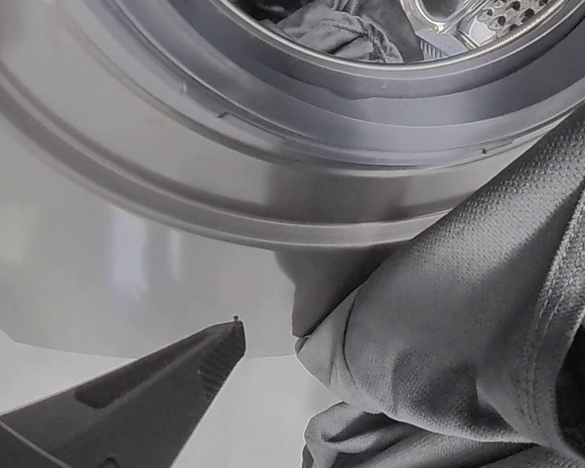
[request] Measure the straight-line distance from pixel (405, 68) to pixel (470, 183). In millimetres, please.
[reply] Approximately 92 millimetres.
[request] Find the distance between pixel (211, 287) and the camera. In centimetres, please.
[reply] Approximately 25.3 centimetres.
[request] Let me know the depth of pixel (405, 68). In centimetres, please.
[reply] Approximately 20.3 centimetres.
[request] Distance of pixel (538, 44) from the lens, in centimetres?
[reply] Approximately 16.5 centimetres.
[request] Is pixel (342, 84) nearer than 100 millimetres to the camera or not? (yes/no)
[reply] No.
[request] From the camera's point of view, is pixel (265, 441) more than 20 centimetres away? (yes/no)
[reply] Yes.
